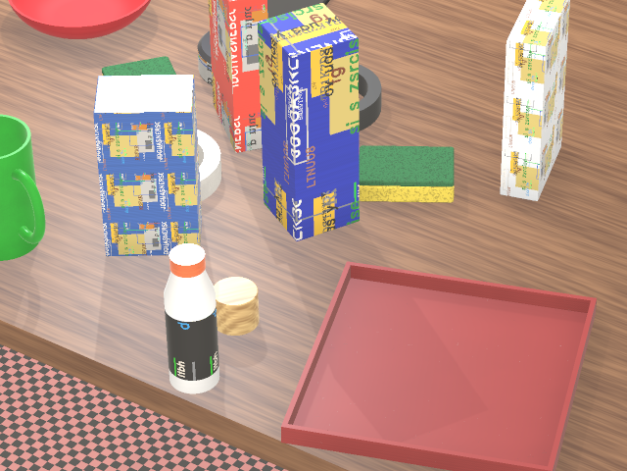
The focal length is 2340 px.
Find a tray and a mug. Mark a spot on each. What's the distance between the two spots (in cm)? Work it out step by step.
Tray: at (442, 372), depth ≈ 202.5 cm
Mug: at (18, 191), depth ≈ 212.6 cm
Difference in the image plane ≈ 41.2 cm
Depth difference = 212.6 - 202.5 = 10.1 cm
Distance = sqrt(difference in the image plane^2 + depth difference^2) = sqrt(41.2^2 + 10.1^2) = 42.4 cm
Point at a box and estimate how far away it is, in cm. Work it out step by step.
Location: (310, 121)
Opposite edges: (306, 6), (315, 235)
Span in pixels = sqrt((315 - 306)^2 + (235 - 6)^2) = 229 px
True span ≈ 21.7 cm
Distance from the camera = focal length * true span / span in pixels = 2340 * 21.7 / 229 = 221.7 cm
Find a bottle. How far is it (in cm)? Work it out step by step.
Location: (191, 322)
Opposite edges: (166, 320), (216, 316)
Span in pixels = sqrt((216 - 166)^2 + (320 - 316)^2) = 50 px
True span ≈ 4.2 cm
Distance from the camera = focal length * true span / span in pixels = 2340 * 4.2 / 50 = 196.6 cm
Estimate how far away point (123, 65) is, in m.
2.370
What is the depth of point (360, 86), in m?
2.367
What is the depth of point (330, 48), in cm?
207.0
